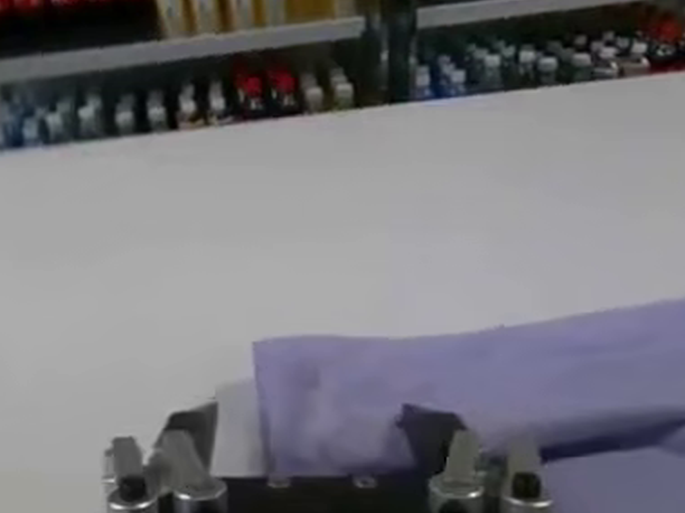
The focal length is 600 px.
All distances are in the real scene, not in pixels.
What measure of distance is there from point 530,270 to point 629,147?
19.6 centimetres

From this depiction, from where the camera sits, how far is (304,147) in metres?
0.52

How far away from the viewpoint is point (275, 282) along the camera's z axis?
35.4 cm

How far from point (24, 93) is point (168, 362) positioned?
144.0cm

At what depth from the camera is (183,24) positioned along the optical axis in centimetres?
124.1

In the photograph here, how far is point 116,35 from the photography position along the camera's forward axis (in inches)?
48.02

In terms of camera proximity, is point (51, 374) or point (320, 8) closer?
point (51, 374)

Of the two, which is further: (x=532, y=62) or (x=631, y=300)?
(x=532, y=62)

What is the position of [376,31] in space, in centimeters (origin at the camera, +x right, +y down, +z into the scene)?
(6.6, -46.0, 125.5)

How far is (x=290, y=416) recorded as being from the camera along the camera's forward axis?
0.25 m

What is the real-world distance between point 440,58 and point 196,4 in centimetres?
62.1

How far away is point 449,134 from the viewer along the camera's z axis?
1.724 feet

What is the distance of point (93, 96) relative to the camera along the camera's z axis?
1380 mm

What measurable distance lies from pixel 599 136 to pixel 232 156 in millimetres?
299

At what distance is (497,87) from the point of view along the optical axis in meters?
1.45

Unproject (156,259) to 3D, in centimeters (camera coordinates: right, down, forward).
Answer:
(-12.2, 0.2, 37.8)

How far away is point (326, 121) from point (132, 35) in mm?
860

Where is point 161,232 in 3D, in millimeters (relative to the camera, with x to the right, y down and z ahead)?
(-127, -17, 405)

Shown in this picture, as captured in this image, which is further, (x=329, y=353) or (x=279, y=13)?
(x=279, y=13)

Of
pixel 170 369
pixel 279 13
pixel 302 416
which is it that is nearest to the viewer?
pixel 302 416

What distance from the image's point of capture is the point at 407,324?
321 mm

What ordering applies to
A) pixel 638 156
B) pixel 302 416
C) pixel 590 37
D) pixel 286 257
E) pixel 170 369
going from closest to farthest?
pixel 302 416, pixel 170 369, pixel 286 257, pixel 638 156, pixel 590 37

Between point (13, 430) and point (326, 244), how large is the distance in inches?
8.31
